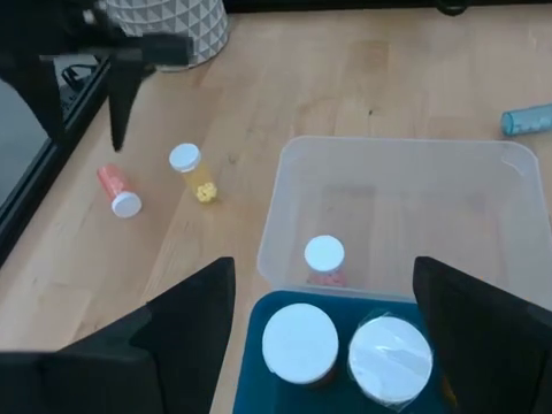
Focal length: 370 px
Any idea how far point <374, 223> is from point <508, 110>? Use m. 0.168 meters
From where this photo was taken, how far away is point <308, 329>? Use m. 0.217 meters
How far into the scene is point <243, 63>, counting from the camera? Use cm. 47.2 centimeters
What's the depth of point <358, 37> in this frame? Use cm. 46.0 centimeters
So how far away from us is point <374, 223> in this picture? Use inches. 12.6 inches
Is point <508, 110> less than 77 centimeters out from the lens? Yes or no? yes
